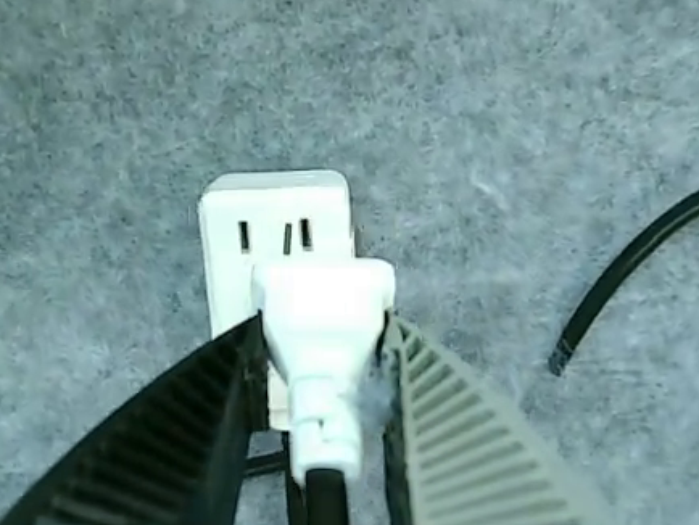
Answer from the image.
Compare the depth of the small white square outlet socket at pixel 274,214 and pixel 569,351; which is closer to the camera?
The small white square outlet socket at pixel 274,214
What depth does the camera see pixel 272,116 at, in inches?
6.1 inches
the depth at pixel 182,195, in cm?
16.1 centimetres
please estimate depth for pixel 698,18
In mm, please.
151 millimetres
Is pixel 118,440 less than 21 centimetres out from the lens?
Yep
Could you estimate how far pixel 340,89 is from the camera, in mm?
154 millimetres
